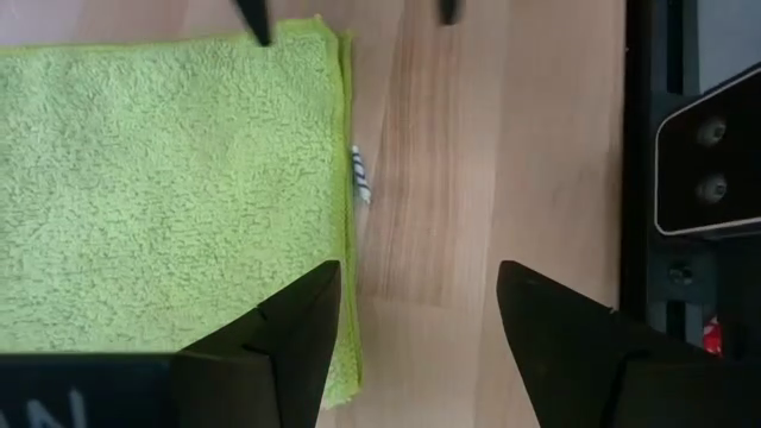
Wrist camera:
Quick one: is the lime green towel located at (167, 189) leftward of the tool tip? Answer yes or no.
Yes
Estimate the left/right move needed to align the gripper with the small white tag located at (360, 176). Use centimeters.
Left by 1.9 cm
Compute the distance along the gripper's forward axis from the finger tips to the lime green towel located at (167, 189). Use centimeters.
4.7 cm
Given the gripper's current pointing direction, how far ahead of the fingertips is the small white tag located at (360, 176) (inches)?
1.9 in
